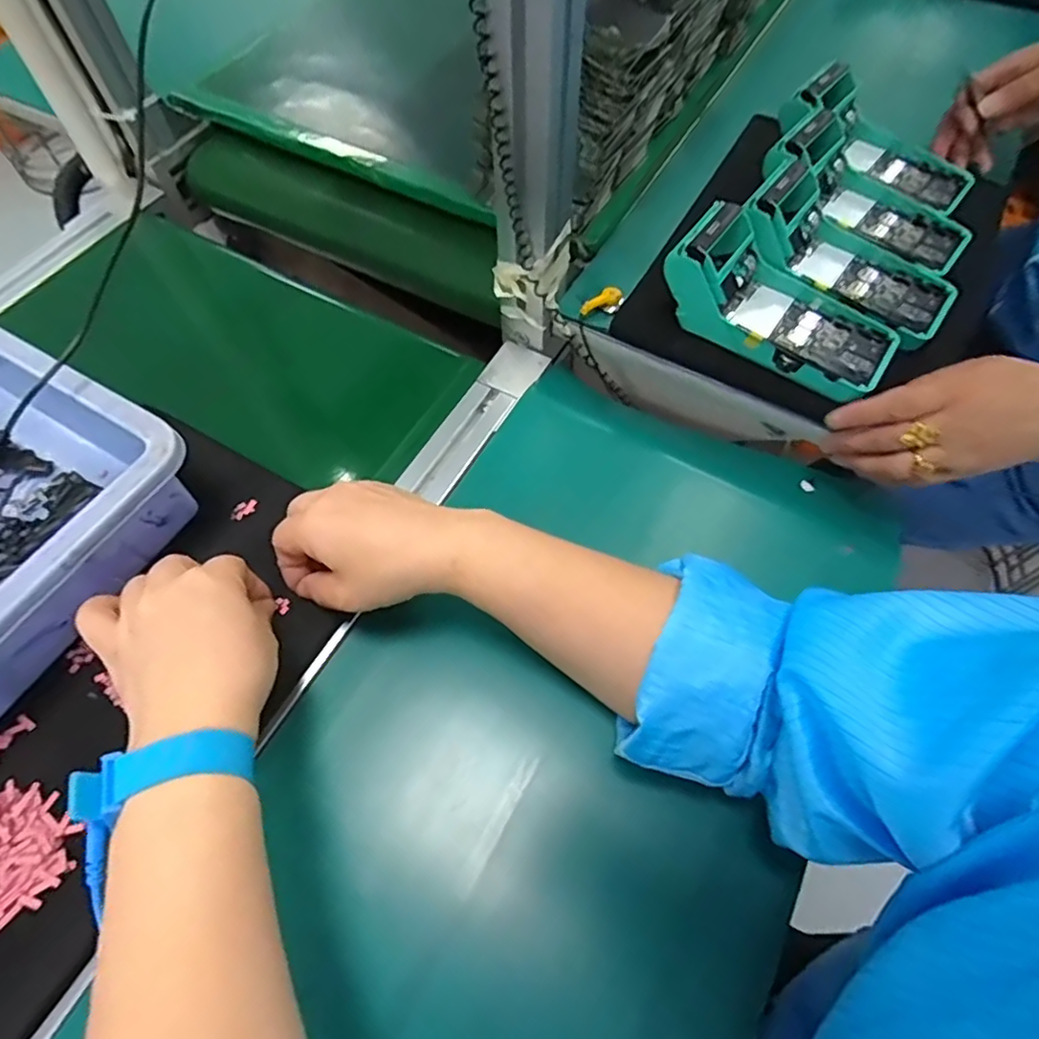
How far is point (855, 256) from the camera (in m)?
0.469
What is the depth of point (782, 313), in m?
0.427
